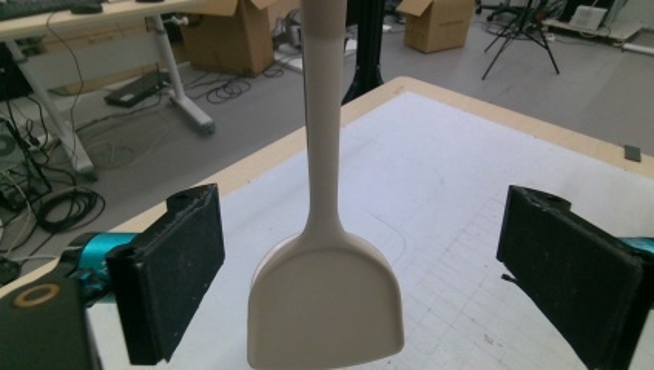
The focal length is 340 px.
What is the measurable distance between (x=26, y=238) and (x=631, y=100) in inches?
123.72

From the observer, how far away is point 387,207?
0.434m

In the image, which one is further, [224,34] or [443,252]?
[224,34]

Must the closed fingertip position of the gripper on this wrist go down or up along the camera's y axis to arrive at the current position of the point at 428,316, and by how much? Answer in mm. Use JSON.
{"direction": "down", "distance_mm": 120}

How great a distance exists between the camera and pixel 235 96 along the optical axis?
207.6 cm

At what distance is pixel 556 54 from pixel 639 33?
3.142 ft

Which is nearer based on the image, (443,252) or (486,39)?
(443,252)

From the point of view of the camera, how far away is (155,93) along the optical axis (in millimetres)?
2085

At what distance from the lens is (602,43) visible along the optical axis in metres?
2.772

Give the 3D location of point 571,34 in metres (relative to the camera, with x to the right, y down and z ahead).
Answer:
(2.164, -1.334, 2.943)

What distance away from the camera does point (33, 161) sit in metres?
1.325

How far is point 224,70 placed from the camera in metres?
2.343

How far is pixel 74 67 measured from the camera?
1552 mm

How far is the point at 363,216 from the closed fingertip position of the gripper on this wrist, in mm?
313

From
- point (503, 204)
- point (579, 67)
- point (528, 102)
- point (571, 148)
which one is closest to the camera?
point (503, 204)

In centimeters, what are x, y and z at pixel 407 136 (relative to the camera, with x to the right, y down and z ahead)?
(13.5, -8.1, 56.2)

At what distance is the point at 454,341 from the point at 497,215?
0.617 feet

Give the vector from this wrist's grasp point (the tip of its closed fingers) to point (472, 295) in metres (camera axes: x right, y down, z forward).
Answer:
(0.138, 0.104, 0.224)

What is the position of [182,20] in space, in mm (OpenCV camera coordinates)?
(-788, -895, 1812)

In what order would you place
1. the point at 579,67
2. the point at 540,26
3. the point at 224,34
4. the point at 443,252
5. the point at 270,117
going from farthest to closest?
the point at 540,26, the point at 579,67, the point at 224,34, the point at 270,117, the point at 443,252

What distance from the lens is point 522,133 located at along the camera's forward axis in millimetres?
567

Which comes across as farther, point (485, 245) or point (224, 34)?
point (224, 34)

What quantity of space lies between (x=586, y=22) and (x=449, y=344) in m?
3.578

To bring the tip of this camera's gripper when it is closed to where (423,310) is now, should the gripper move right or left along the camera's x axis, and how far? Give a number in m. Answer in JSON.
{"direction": "right", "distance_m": 0.084}

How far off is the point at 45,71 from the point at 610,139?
107.76 inches

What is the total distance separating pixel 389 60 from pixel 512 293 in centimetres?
244.9

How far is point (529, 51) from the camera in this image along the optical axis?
2.644 meters
